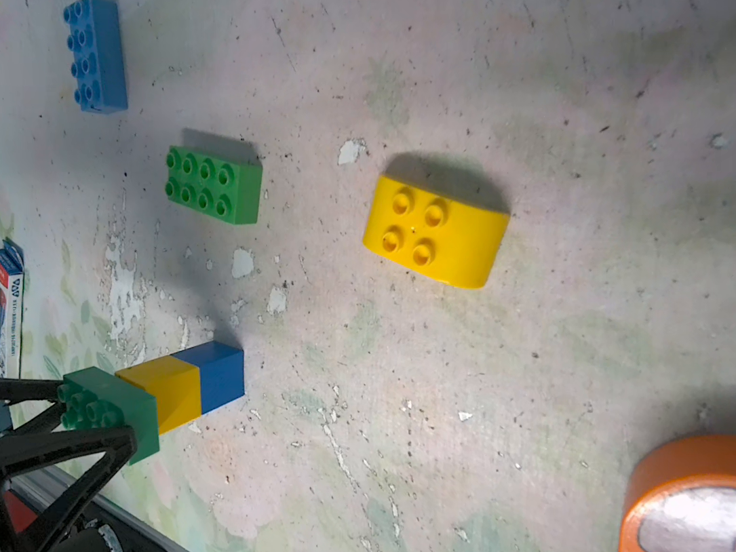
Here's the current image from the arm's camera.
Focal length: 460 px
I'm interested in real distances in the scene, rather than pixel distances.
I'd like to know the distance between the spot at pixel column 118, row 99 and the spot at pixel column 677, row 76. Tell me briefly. Roughly 330 millimetres in a straight line.
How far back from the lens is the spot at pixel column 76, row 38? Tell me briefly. Around 321 millimetres.
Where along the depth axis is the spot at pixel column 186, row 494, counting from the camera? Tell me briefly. Roughly 364 millimetres from the viewpoint.
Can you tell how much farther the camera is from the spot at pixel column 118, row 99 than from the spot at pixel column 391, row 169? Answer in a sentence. My estimate is 98 millimetres.
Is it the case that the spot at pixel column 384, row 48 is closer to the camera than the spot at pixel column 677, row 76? No.
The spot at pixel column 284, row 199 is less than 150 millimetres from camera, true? No.
